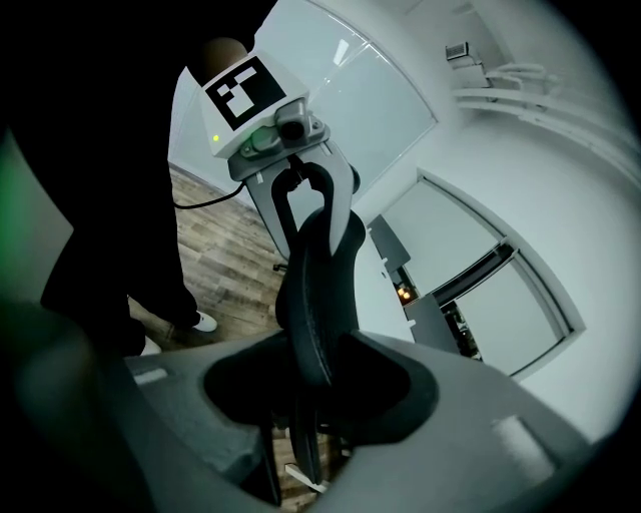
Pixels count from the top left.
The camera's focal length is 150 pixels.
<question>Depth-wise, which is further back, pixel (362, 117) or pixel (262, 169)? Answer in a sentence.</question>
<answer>Comparing pixel (262, 169) and pixel (362, 117), the more distant object is pixel (362, 117).</answer>
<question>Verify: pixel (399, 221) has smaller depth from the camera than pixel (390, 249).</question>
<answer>no</answer>
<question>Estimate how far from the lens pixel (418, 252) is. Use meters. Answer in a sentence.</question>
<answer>Seen from the camera, pixel (418, 252) lies at a depth of 1.35 m.</answer>
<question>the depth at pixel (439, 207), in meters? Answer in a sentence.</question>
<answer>The distance between the camera and pixel (439, 207) comes out to 1.33 m.</answer>
